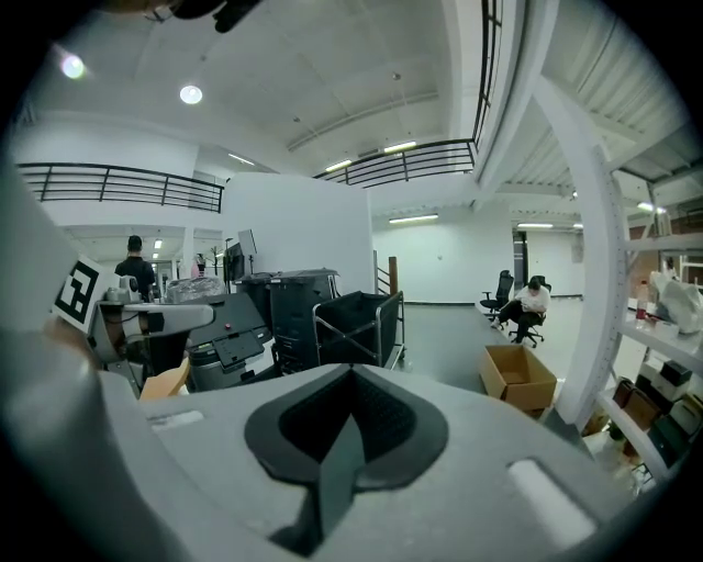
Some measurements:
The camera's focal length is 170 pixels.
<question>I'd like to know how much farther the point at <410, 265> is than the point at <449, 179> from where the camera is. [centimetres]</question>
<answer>~166 cm</answer>
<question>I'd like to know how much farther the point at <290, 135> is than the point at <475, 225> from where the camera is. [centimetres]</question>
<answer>~99 cm</answer>
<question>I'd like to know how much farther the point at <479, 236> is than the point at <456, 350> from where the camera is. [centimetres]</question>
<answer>~164 cm</answer>
